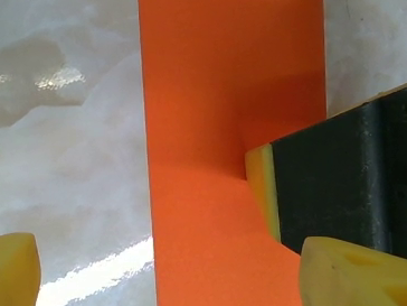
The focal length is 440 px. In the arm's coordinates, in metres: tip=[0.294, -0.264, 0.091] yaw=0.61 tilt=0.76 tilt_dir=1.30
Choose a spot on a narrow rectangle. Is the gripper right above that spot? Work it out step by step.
Narrow rectangle: pixel (230, 104)
Spot straight below the gripper: (43, 193)
Gap right in the picture: about 0.086 m
Gap up in the picture: about 0.030 m
Picture right, in the arm's axes = (cos(yaw), sin(yaw)) = (cos(0.61), sin(0.61)) = (0.820, 0.573)
Picture up, in the arm's axes = (-sin(yaw), cos(yaw)) = (-0.573, 0.820)
Move = gap right * picture right + gap up * picture up = 0.086 * (0.820, 0.573) + 0.030 * (-0.573, 0.820) = (0.053, 0.074) m
New position = tip + move = (0.294, -0.264) + (0.053, 0.074) = (0.347, -0.190) m
Length of the move = sqrt(0.053^2 + 0.074^2) = 0.091 m
Lined up (within 0.02 m)? 0.091 >= 0.02, so no
